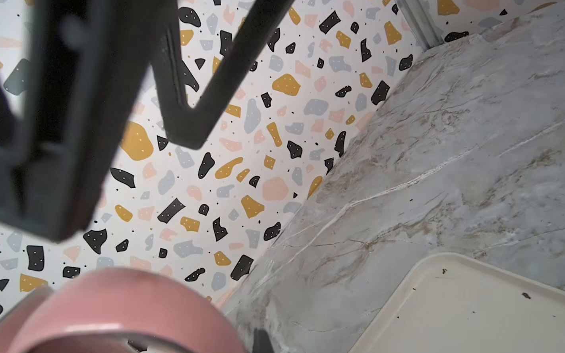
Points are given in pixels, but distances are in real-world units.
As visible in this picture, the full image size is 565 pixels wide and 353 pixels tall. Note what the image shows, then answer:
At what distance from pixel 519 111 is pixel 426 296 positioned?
0.261m

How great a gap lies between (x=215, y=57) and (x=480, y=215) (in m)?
0.472

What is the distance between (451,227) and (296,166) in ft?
1.082

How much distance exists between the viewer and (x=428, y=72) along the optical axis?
0.608 meters

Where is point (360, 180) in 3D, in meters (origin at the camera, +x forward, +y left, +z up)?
(0.510, -0.136, -0.009)

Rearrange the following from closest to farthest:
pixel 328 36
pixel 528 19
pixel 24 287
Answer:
pixel 24 287
pixel 528 19
pixel 328 36

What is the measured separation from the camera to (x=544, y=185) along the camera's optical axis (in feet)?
1.005

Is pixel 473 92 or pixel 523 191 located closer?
pixel 523 191

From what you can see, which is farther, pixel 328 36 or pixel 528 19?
pixel 328 36

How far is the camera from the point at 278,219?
60.2 cm

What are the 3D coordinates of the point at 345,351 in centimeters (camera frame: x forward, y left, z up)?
(30.7, -7.1, -18.8)

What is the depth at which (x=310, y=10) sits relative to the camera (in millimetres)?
598

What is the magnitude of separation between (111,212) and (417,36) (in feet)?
2.552

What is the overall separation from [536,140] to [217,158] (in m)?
0.455

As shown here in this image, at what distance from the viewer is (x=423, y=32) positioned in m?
0.704

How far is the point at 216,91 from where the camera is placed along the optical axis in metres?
0.100

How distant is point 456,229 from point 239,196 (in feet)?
1.210

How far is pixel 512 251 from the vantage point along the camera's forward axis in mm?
281

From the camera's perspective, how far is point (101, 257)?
447 mm

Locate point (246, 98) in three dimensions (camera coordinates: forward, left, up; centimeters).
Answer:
(55.2, 7.8, 14.6)

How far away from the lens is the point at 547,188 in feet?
0.990

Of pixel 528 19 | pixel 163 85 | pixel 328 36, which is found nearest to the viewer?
pixel 163 85
